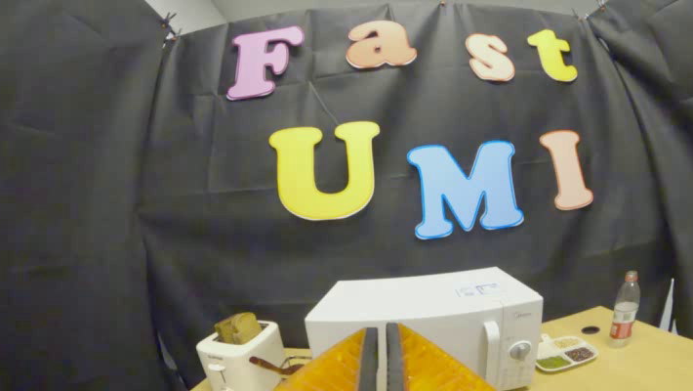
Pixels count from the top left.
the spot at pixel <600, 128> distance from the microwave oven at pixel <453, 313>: 105 cm
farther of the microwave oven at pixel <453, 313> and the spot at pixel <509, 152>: the spot at pixel <509, 152>
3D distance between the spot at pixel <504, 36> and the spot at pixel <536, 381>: 135 cm
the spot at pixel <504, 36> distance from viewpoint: 101 cm
